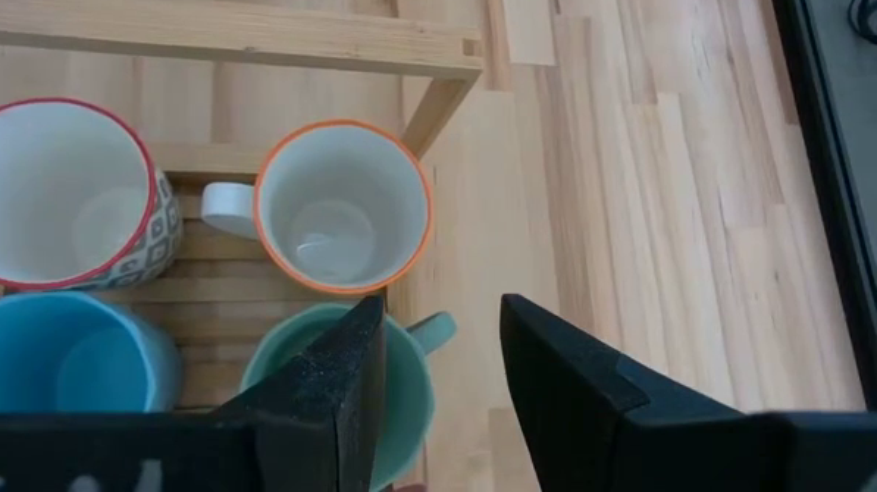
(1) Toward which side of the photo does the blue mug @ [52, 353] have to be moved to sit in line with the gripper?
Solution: Right.
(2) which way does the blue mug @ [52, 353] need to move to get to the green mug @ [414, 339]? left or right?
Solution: Right.
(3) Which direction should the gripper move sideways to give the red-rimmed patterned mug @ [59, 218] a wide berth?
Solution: Right.
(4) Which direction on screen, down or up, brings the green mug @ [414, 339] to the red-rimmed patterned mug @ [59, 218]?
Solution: Up.
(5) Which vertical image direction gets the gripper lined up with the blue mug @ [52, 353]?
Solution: Down.
